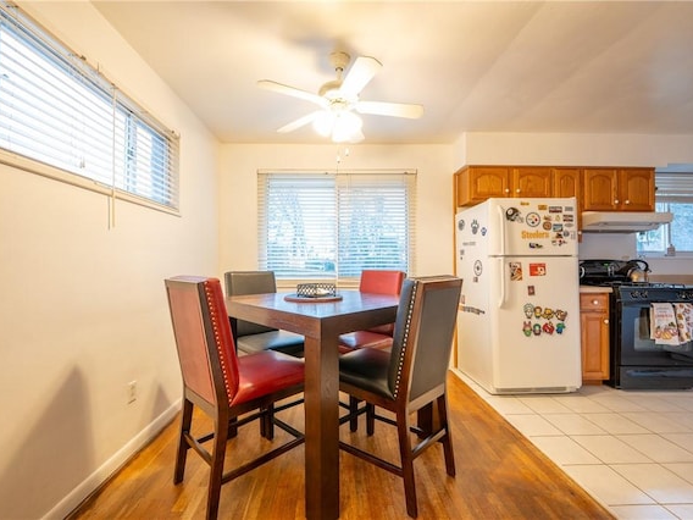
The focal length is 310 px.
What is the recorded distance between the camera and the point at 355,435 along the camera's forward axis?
1.97 m

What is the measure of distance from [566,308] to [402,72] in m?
2.31

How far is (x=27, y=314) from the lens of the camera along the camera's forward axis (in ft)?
3.72

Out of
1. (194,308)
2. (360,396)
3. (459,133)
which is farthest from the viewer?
(459,133)

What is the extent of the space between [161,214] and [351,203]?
1892 millimetres

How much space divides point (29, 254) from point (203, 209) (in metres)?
1.77

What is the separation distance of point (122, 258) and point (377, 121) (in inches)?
91.2

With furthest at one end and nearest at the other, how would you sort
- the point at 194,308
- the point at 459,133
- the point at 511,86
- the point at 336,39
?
the point at 459,133 > the point at 511,86 > the point at 336,39 > the point at 194,308

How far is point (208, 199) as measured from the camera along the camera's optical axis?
2968 mm

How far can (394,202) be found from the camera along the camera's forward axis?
343 centimetres

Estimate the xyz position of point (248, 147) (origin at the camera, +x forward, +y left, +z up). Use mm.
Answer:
(3345, 1094, 1247)

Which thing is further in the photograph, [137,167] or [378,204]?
[378,204]

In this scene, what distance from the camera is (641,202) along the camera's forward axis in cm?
324

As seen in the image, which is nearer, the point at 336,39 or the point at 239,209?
the point at 336,39

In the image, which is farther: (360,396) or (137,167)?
(137,167)

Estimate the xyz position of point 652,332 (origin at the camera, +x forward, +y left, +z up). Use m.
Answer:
(2.72, -2.60, -0.62)

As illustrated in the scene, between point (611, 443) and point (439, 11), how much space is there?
267cm

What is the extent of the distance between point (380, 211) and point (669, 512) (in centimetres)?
280

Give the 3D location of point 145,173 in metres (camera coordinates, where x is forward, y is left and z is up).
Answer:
(2.01, 1.35, 0.58)

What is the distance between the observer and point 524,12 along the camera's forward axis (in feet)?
5.27

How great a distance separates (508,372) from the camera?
261cm

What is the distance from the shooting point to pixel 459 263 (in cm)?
325

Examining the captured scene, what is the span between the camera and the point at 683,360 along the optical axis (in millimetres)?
2778
